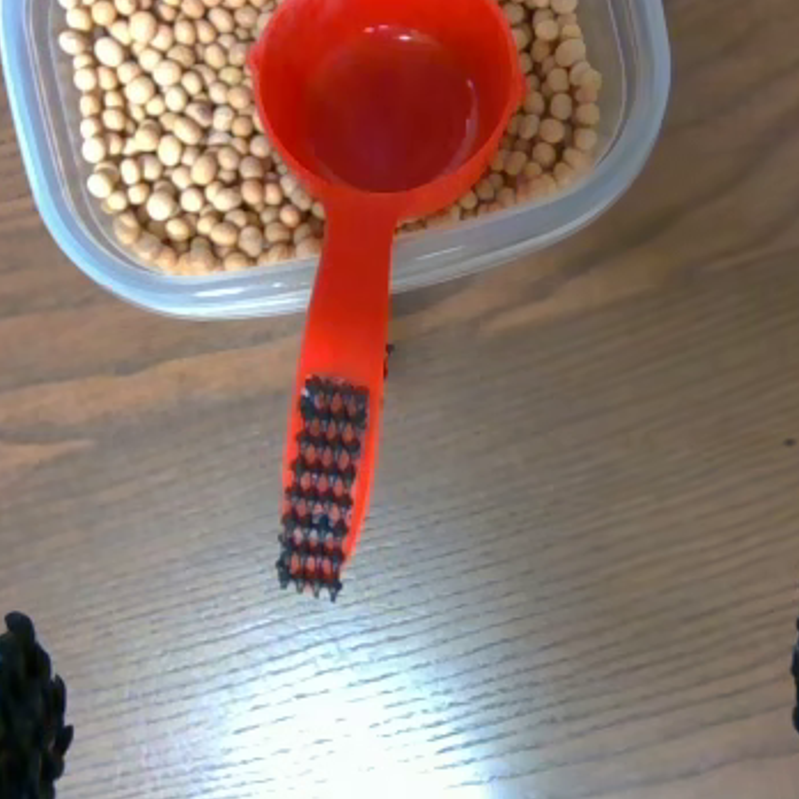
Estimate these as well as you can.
[request] How should I move — left/right, up/down — so the gripper aims at the scoop (cm)?
[reply] 0 centimeters to the left, 7 centimeters up
[request] How far must you still advance to be level with the scoop (cm)?
[reply] 15 centimeters
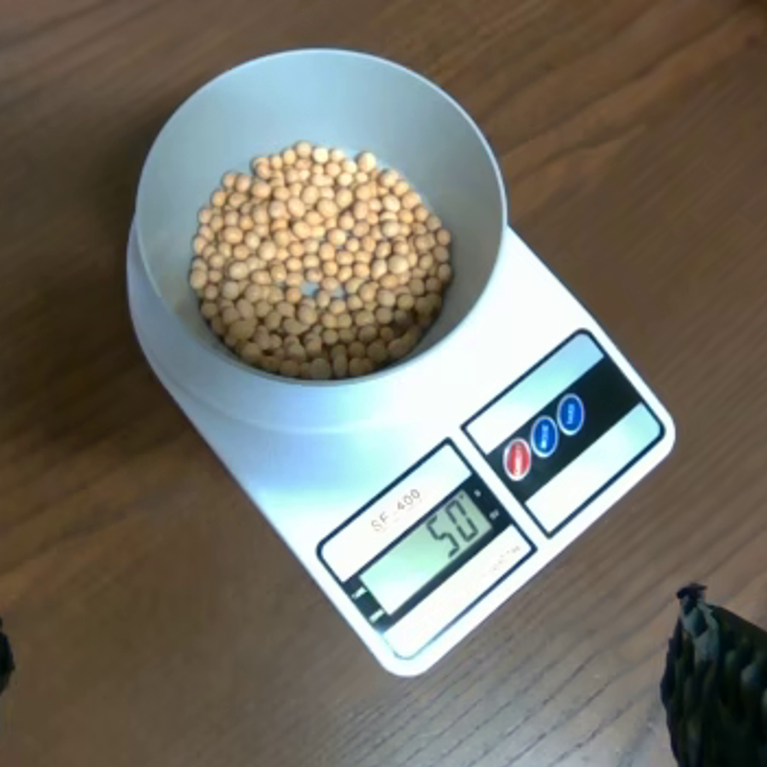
[request] How far must you still advance to be level with the white scale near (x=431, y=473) (cm)?
[reply] 16 centimeters
